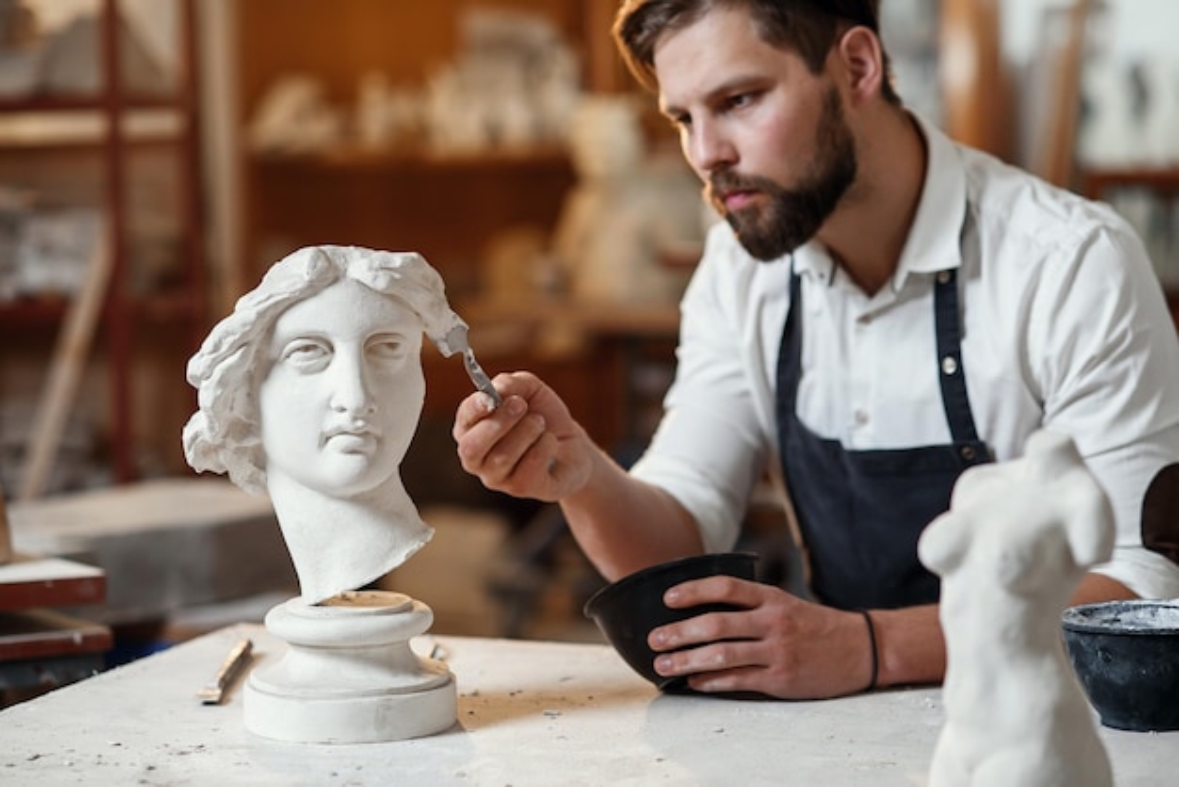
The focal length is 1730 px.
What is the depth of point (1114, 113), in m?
4.438
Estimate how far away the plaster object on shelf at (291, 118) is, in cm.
547.7
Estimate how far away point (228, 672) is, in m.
1.938
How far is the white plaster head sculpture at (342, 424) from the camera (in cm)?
170.9
